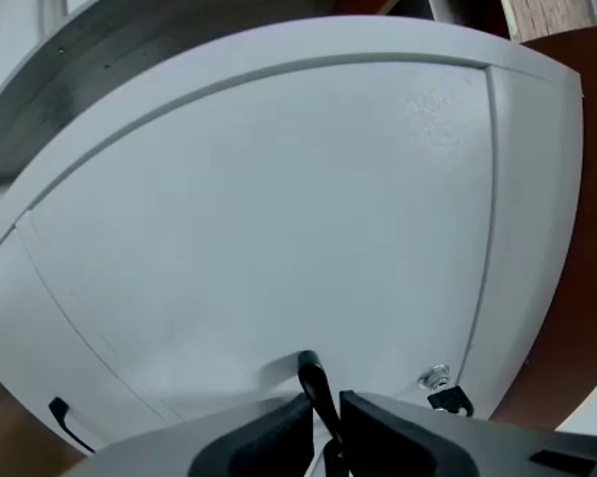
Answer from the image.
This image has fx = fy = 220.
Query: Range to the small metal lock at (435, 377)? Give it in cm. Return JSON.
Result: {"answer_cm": 9.5}
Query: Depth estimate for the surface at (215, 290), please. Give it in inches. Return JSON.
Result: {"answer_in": 2.9}
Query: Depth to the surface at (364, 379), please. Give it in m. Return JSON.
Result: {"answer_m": 0.093}
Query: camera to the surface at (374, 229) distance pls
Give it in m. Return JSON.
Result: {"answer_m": 0.071}
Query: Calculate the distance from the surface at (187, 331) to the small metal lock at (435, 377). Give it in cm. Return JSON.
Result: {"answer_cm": 13.2}
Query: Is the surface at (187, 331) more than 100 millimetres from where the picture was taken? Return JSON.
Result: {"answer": false}
